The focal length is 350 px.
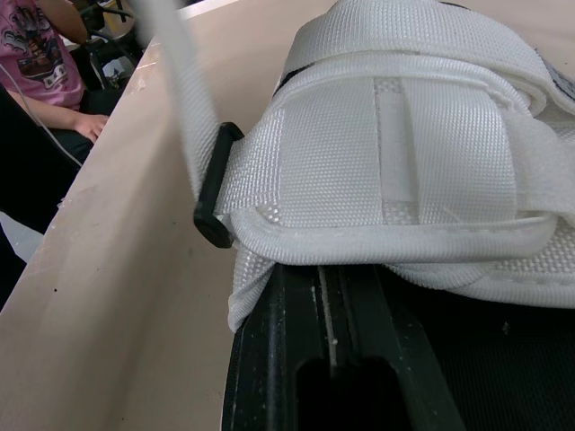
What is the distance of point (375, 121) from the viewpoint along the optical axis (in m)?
0.073

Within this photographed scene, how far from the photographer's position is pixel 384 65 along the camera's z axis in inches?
3.09

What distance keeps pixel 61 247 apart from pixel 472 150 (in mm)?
203

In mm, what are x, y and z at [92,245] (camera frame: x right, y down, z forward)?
(-103, 15, 183)

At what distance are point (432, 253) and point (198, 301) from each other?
0.324ft

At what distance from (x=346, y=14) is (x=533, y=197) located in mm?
62

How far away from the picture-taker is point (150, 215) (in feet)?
0.621

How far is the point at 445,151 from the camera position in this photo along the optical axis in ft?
0.224

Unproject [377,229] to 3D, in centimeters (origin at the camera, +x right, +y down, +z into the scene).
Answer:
(1.6, 0.2, 6.4)

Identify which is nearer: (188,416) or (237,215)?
(237,215)

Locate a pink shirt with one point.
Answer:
(40, 54)

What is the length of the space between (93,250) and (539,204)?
18.6 centimetres

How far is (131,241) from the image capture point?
0.176 m

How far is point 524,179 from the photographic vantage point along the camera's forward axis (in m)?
0.068

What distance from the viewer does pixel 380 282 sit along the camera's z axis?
6.3 centimetres

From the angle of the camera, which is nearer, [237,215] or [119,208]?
[237,215]

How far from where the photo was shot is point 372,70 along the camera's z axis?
3.08 inches

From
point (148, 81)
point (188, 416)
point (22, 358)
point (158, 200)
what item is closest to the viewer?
point (188, 416)
